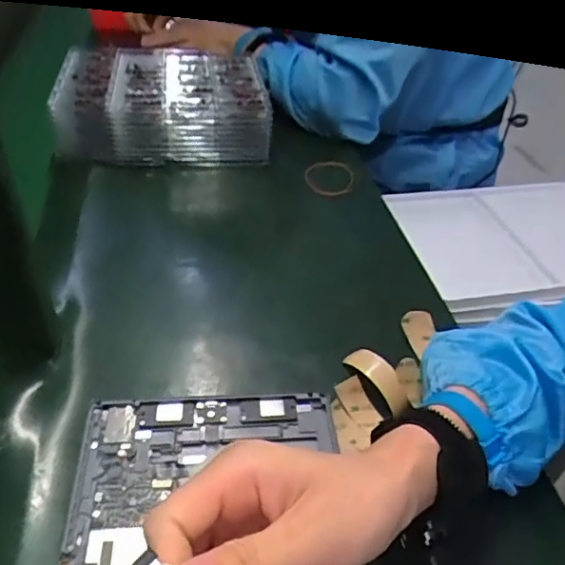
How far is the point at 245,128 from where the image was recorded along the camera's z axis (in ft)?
2.069

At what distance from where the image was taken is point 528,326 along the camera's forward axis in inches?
15.29

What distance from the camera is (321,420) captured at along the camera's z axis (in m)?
0.379

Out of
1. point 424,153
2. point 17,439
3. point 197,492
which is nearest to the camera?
point 197,492

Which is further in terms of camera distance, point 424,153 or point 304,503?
point 424,153

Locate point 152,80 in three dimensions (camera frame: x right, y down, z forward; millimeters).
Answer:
(-165, -257, 687)

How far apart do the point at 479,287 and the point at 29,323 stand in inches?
34.55

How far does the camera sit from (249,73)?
0.706 metres

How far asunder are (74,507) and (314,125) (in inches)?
21.04

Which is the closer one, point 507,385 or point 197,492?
point 197,492

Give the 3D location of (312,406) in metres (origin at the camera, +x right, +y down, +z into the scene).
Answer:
(0.021, 0.089, 0.386)

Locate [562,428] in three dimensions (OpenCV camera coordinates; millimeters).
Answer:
(180, 94, 346)

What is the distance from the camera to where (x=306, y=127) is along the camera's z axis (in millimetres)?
707

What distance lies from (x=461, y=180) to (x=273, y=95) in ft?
1.356

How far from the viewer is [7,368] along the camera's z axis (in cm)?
39.3

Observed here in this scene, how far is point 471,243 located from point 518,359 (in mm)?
620

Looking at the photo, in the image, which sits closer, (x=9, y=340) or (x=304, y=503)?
(x=304, y=503)

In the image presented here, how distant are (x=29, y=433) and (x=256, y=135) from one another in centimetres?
40.6

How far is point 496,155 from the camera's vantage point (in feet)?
3.037

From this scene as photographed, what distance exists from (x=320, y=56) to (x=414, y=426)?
505 mm

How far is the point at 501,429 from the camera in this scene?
326 millimetres

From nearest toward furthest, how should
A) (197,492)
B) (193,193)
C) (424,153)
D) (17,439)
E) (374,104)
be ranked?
1. (197,492)
2. (17,439)
3. (374,104)
4. (193,193)
5. (424,153)

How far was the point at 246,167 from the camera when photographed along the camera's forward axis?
66.7cm
